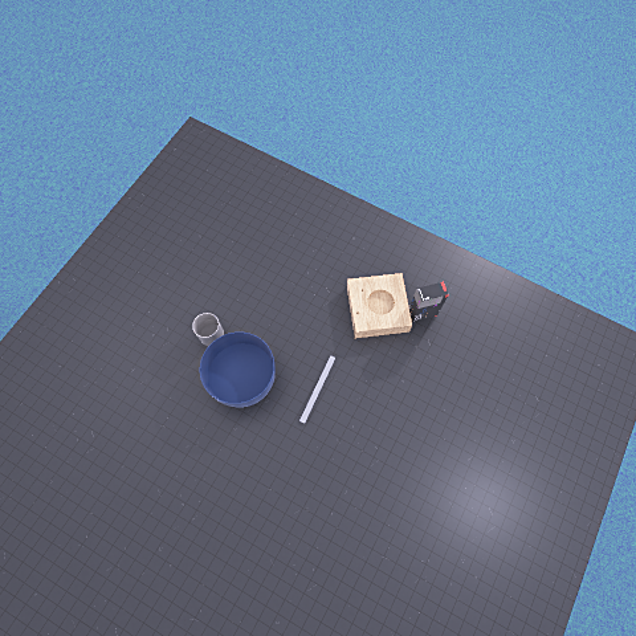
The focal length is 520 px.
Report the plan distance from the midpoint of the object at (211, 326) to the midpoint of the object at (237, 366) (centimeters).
10.2
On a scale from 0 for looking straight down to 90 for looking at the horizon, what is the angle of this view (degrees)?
21
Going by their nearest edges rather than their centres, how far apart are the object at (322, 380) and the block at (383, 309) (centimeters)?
5.6
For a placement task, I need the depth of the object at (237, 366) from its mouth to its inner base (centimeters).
5.2
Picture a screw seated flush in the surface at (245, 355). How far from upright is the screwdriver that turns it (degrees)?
0
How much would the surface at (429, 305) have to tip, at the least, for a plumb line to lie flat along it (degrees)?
1
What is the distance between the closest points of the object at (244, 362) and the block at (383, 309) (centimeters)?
16.2
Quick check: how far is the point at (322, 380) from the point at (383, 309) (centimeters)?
18.3
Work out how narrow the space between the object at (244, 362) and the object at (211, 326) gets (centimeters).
1.1
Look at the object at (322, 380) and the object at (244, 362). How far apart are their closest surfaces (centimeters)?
7.4
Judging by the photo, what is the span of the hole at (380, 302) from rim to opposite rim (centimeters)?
5.3
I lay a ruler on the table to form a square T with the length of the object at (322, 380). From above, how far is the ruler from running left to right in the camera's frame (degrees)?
27
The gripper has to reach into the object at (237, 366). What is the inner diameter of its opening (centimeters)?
13.1
